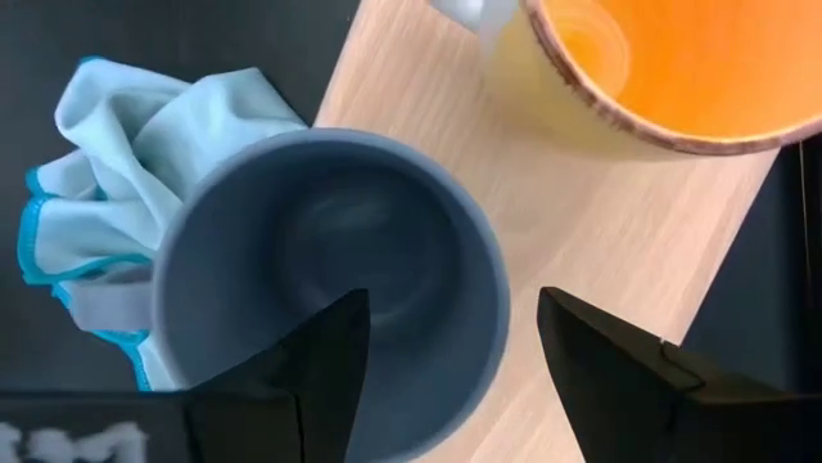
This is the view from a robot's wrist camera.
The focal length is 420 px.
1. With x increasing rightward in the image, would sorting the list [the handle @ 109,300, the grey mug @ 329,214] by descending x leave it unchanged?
No.
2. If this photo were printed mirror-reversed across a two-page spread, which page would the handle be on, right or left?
Right.
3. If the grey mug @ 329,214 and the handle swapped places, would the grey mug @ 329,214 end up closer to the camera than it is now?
Yes.
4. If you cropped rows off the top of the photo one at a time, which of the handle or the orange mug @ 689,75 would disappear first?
The orange mug.
